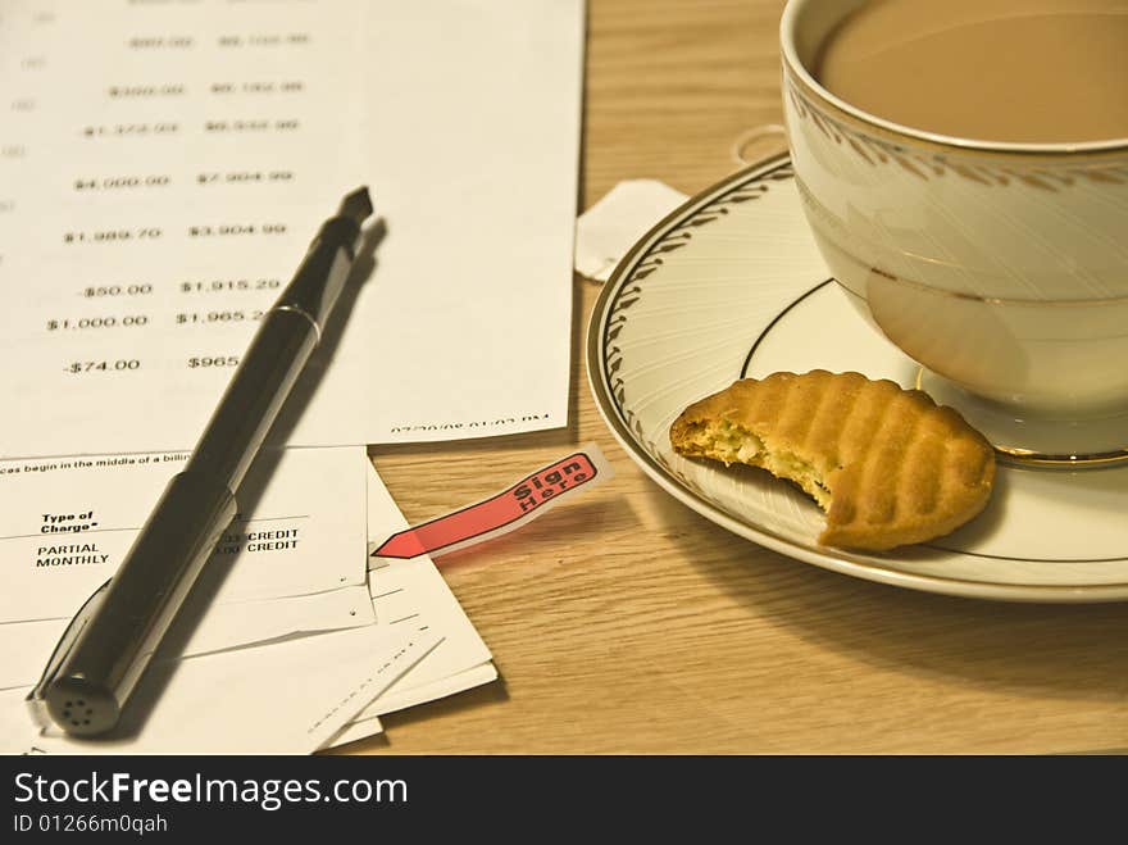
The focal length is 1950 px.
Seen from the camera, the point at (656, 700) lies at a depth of 355 mm.
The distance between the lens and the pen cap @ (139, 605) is 357 mm.
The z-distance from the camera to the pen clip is 363 mm.
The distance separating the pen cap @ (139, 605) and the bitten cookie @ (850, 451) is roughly 134 mm.
